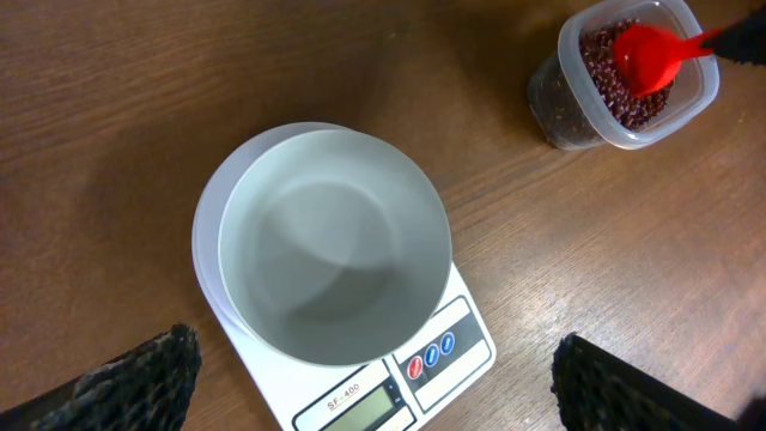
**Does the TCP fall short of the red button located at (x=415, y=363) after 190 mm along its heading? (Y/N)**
N.

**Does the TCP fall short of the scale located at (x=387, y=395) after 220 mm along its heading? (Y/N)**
N.

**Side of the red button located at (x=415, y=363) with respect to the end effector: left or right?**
right

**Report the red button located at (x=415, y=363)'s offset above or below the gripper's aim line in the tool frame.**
135 mm down.

